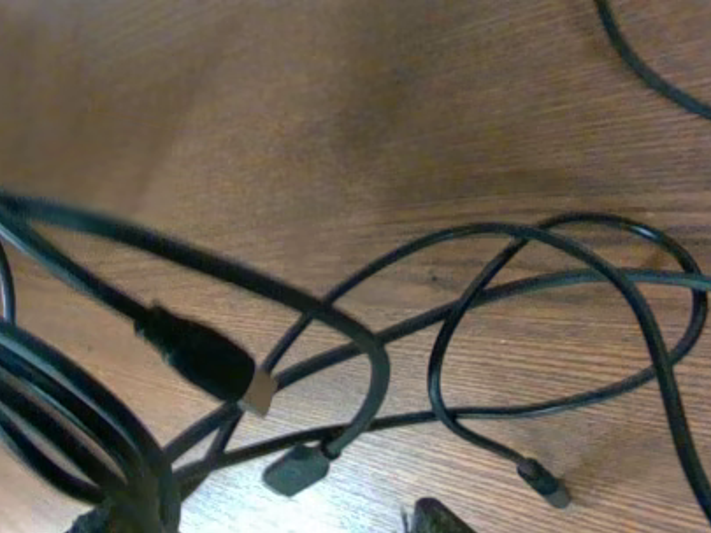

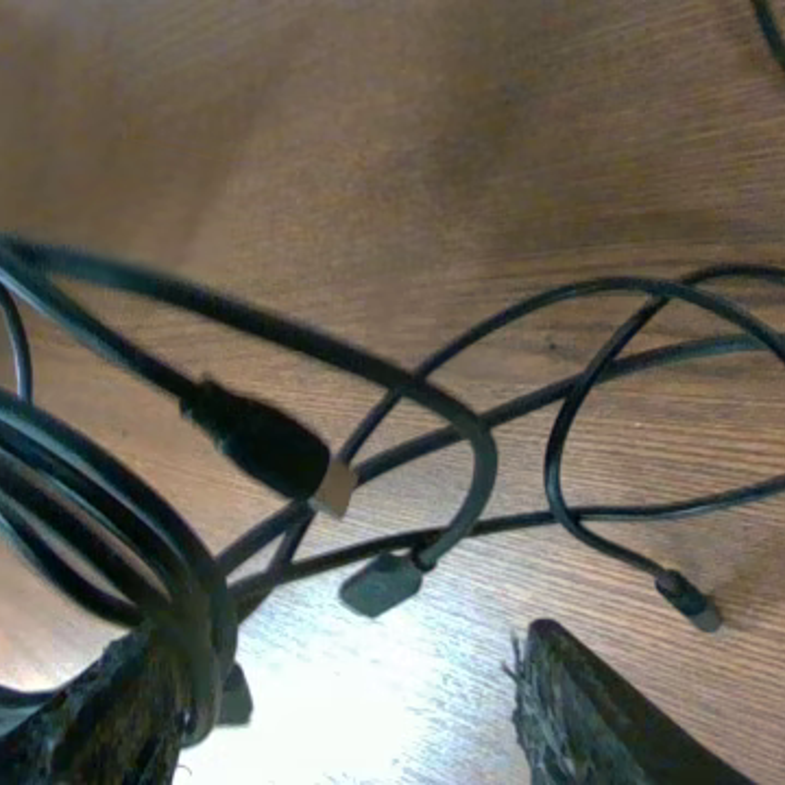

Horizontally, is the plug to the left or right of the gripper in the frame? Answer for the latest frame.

right

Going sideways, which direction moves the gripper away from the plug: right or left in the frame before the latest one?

left

